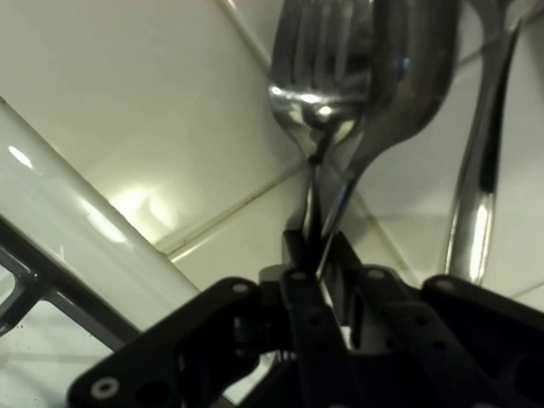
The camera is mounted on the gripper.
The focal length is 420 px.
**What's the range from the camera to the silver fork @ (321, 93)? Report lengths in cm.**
12.4

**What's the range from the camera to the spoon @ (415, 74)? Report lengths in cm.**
11.9

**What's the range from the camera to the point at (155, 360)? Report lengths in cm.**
8.9

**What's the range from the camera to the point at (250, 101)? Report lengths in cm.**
14.7

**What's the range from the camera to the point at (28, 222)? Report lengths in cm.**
17.2

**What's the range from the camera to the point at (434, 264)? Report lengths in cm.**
18.9

